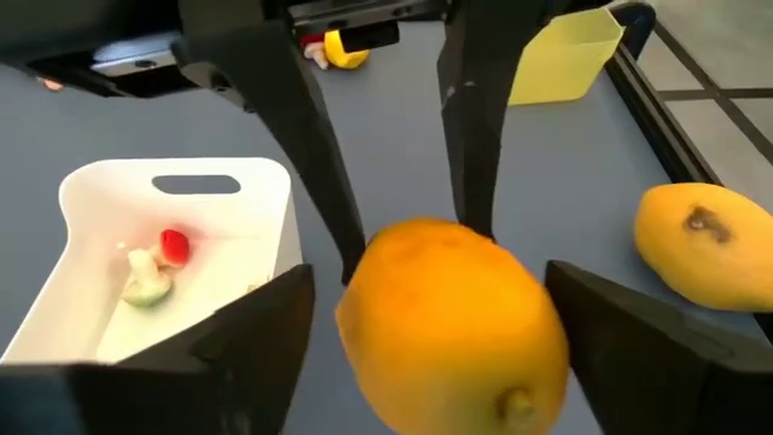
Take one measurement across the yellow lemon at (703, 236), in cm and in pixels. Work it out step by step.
Real span ≈ 7.7 cm
Endpoints: (703, 183), (703, 306)
Span in pixels = 306 − 183 = 123 px
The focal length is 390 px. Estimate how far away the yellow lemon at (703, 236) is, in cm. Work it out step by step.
Depth = focal length × real span ÷ span in pixels = 390 × 7.7 ÷ 123 = 24.4 cm
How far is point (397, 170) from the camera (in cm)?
34.2
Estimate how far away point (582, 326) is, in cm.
8.7
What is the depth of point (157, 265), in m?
0.269
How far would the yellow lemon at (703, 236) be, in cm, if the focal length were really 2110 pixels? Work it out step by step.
Depth = focal length × real span ÷ span in pixels = 2110 × 7.7 ÷ 123 = 132.1 cm
